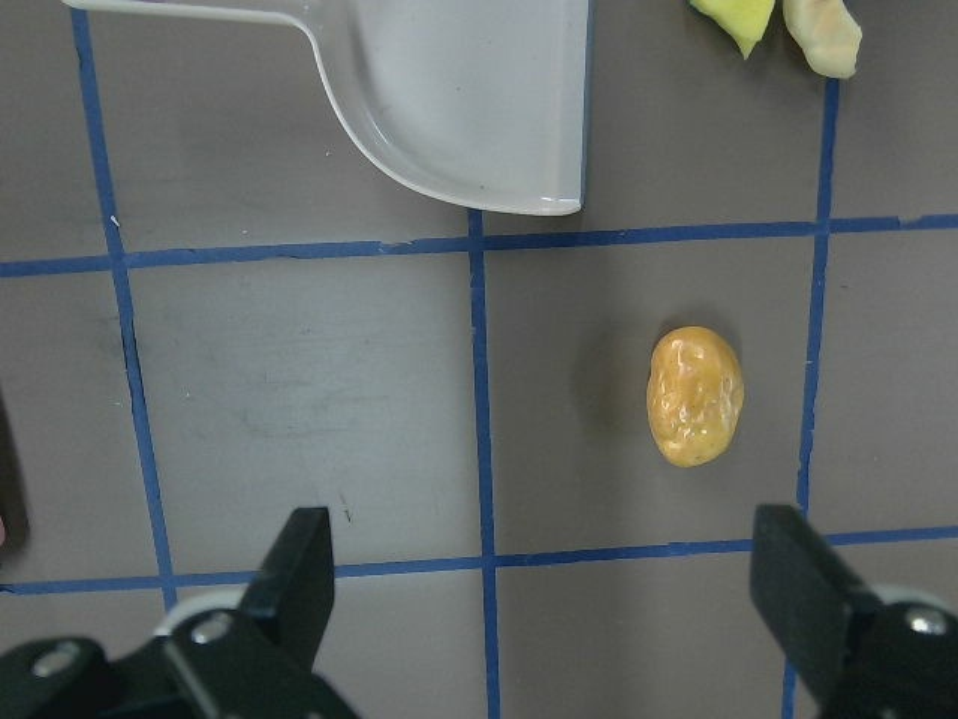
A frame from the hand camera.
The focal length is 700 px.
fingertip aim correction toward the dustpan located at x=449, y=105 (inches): 2 left, 5 up
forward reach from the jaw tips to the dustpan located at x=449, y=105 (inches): 13
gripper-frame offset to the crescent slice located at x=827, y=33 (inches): 7 right, 7 up, 13 forward
